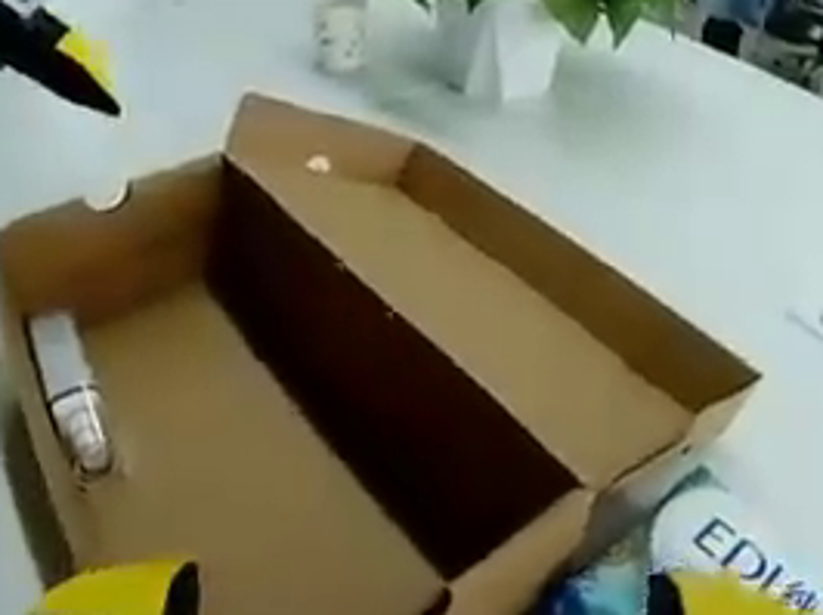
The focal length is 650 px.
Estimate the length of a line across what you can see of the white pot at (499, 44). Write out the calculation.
True span ≈ 13.2 cm
Opposite edges: (440, 47), (558, 47)
Apparent span = 558 - 440 = 118 px
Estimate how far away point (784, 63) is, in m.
3.418
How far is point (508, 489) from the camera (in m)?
0.233
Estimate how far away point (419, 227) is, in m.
0.427
